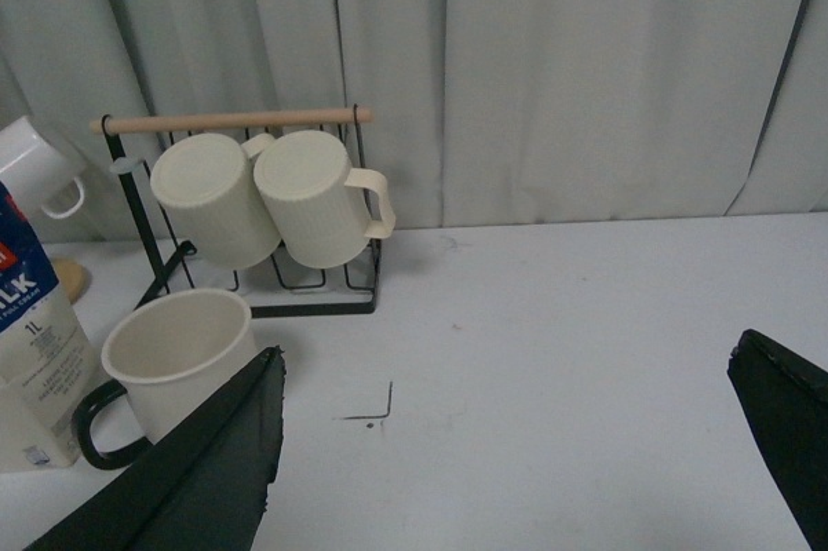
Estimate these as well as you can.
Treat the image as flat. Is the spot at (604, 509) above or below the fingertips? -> below
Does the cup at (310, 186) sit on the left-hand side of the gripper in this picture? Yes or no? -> yes
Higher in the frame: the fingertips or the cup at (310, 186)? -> the cup at (310, 186)
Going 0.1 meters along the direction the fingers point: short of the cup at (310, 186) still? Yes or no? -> yes
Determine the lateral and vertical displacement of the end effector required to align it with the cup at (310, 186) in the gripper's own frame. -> left: 0.109 meters, down: 0.114 meters
